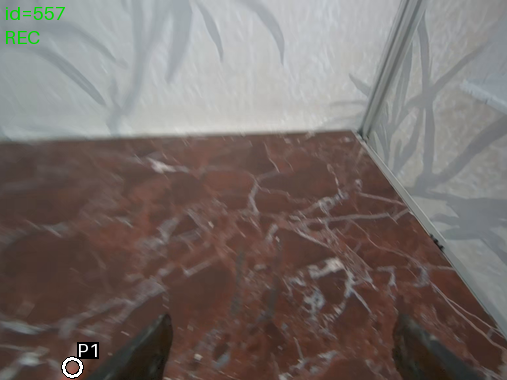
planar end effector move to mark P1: 18.8 cm to the left and 13.3 cm down
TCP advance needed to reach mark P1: 5.5 cm
